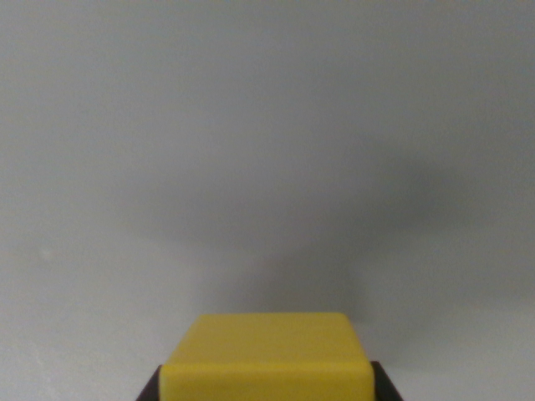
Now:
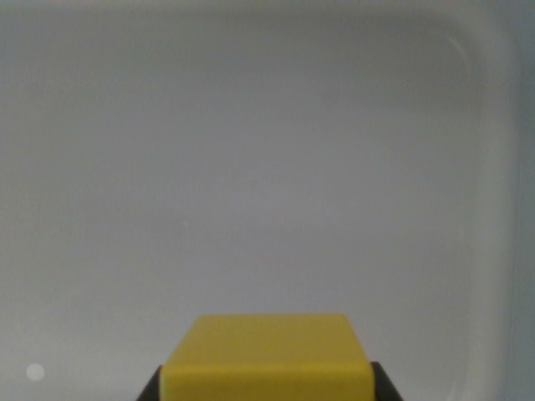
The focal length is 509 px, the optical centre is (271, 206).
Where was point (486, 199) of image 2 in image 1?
out of view
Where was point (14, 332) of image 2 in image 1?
out of view
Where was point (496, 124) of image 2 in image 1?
out of view
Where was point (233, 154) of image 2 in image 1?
[161, 76]
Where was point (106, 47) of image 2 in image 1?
out of view
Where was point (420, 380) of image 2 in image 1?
out of view
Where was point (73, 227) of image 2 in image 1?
out of view
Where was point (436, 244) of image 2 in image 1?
out of view
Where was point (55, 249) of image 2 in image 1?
out of view
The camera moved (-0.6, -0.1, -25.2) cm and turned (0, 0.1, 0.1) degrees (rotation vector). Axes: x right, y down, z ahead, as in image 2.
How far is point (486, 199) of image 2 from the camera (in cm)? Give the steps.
In image 1: out of view, so can't triangulate
Depth by eye: about 41.8 cm
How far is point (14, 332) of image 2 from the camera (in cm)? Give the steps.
In image 1: out of view, so can't triangulate
Depth by eye: about 44.0 cm
